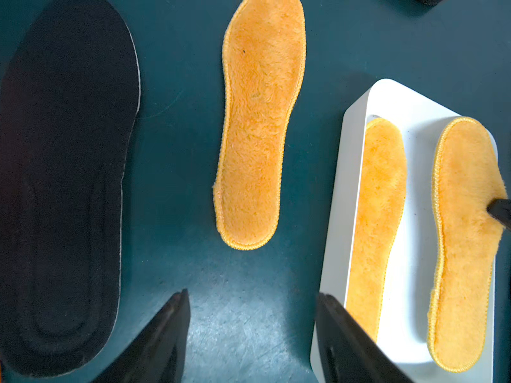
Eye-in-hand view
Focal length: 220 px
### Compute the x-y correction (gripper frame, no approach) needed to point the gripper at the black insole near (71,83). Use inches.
Left by 5.0 in, up by 3.2 in.

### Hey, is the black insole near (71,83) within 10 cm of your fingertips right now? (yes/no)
No.

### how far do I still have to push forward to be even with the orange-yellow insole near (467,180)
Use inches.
About 5.2 in.

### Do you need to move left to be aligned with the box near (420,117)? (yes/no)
No.

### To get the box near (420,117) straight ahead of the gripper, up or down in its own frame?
Up.

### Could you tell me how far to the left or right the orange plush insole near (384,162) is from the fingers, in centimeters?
Right by 12.8 cm.

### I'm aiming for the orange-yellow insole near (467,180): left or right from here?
Right.

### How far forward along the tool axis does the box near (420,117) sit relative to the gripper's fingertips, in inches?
About 6.8 in.

